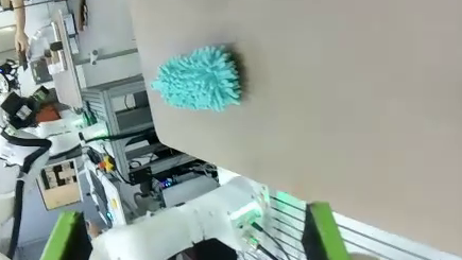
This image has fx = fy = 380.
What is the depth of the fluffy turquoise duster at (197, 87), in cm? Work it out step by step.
Actual size: about 10.4 cm
Endpoints: (186, 55), (205, 108)
Apparent size = sqrt((205 - 186)^2 + (108 - 55)^2) = 56 px
Depth = focal length * actual size / apparent size = 380 * 10.4 / 56 = 70.6 cm
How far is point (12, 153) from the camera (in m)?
0.89
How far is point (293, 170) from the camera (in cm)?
56.5
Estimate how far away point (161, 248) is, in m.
0.84
